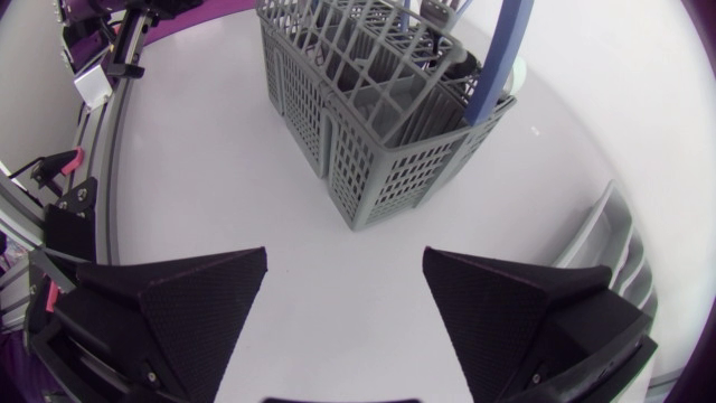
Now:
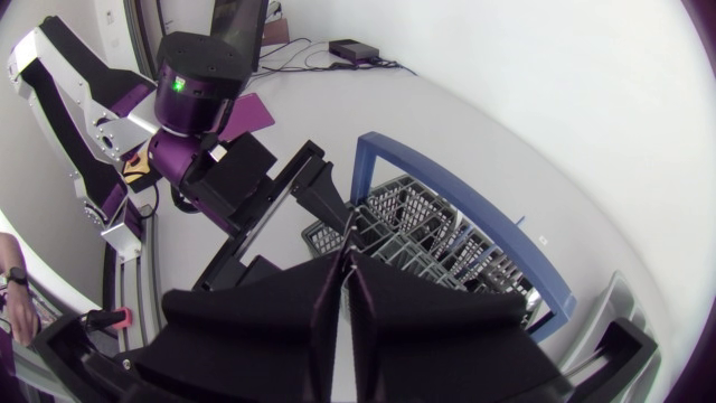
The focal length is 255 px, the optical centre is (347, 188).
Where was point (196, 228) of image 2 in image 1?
[171, 79]
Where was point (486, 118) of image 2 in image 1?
[479, 32]
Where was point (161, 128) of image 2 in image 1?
out of view
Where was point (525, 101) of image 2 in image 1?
hidden
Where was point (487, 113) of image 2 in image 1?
[481, 30]
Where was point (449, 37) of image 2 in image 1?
out of view
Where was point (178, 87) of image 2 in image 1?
out of view
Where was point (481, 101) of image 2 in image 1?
[476, 18]
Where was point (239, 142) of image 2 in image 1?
out of view
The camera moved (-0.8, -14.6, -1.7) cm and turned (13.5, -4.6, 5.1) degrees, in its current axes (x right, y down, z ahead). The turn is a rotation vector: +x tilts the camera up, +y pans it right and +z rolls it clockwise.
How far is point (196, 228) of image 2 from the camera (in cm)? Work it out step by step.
Same point in image 1: (171, 79)
Lens distortion: too large to triangulate
Depth ~ 38.9 cm
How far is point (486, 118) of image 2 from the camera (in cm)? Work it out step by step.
Same point in image 1: (479, 32)
Lens distortion: too large to triangulate
Depth ~ 65.9 cm
